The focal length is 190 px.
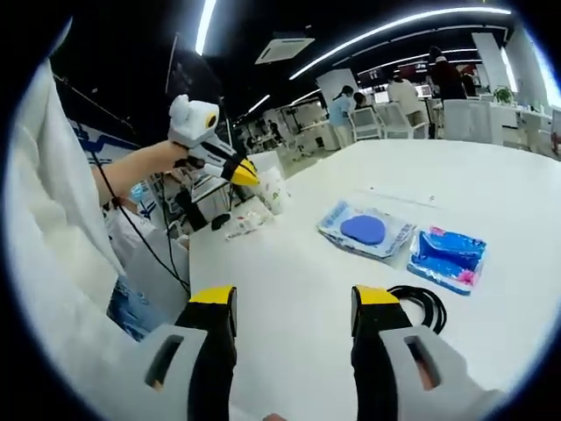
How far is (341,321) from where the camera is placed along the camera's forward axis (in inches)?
8.74

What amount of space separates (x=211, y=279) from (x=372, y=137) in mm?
3060

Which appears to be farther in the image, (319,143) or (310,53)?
(319,143)

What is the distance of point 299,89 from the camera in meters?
4.934

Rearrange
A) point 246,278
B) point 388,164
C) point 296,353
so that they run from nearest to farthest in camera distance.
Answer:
point 296,353, point 246,278, point 388,164

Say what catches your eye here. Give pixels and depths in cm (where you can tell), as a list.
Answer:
- packet [447, 256]
- pouch [365, 231]: 36.0 cm
- cup [272, 189]: 32.6 cm

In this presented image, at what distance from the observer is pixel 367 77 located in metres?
2.701

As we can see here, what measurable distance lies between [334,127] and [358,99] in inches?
30.25

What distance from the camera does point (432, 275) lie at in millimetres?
205

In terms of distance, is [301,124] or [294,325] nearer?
[294,325]

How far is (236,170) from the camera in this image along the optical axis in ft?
0.944

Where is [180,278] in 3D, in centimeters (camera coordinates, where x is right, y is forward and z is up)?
(-32.4, 45.0, -21.7)

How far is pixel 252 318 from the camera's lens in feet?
0.918

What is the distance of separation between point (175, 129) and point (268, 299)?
334 mm

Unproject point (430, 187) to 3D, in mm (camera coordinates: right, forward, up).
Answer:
(390, 400, 50)

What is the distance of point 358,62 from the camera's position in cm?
424.5

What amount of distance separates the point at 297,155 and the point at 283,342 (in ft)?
16.521

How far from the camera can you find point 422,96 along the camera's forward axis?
2135 mm
